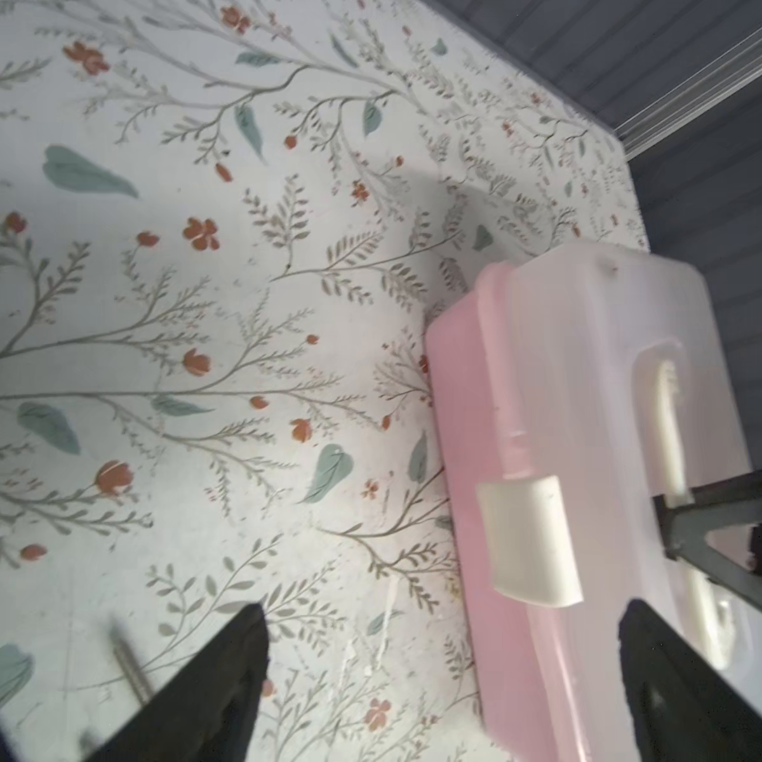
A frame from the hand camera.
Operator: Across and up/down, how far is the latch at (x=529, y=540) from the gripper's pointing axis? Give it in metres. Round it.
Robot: Right by 0.04 metres, down by 0.05 metres.
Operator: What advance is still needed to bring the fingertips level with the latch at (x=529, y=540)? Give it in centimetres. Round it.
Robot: About 8 centimetres.
